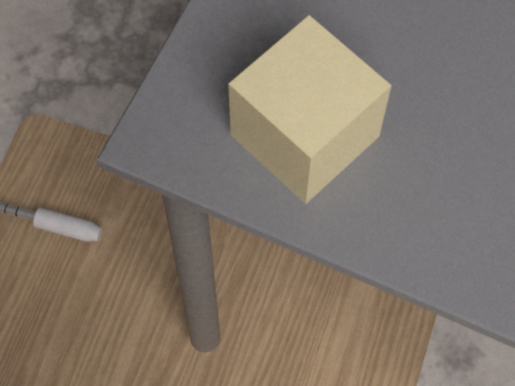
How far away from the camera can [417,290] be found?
0.39 metres

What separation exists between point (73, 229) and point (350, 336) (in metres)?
0.18

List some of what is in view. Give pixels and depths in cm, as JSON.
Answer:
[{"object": "plug", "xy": [56, 222], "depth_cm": 67.5}]

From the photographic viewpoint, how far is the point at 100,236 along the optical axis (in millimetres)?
681

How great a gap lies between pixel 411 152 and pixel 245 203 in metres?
0.07

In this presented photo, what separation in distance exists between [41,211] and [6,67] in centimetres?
11.8

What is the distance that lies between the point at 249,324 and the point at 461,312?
29.2 centimetres

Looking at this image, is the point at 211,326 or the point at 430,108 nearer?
the point at 430,108

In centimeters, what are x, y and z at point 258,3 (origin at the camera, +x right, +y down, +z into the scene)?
(0.0, -7.5, 43.5)

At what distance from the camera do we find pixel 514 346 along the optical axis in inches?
15.17

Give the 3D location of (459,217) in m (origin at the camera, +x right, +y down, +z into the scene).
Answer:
(0.074, 0.009, 0.399)

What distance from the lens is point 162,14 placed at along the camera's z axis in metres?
0.75

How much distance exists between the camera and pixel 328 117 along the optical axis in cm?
37.0

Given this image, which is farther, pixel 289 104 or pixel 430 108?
pixel 430 108

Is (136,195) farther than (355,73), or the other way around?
(136,195)

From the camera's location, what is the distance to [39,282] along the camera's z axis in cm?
67.3

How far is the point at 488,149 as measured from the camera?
0.41 m

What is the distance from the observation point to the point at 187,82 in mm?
421
